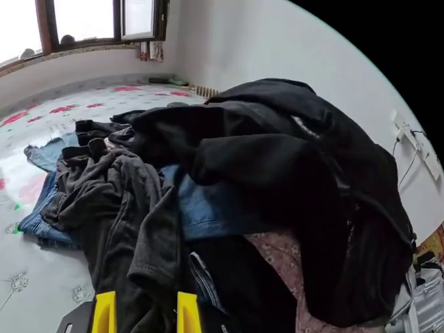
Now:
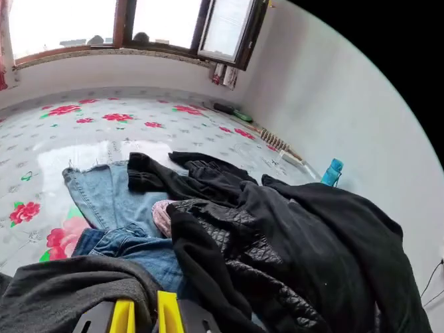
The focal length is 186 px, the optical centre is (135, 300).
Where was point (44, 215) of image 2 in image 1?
[14, 181]
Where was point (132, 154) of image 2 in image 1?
[77, 123]
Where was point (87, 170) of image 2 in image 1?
[44, 145]
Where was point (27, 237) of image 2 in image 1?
[3, 198]
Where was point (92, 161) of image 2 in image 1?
[47, 140]
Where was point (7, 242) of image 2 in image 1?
out of view
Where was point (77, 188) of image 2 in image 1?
[37, 157]
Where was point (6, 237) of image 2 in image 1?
out of view
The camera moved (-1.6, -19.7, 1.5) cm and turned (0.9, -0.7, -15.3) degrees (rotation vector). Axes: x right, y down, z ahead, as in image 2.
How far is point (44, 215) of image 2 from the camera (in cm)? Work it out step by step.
Match in image 1: (14, 181)
Lens distortion: too large to triangulate
Depth by eye ≈ 38.3 cm
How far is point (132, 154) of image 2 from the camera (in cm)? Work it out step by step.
Match in image 1: (77, 123)
Lens distortion: too large to triangulate
Depth by eye ≈ 41.4 cm
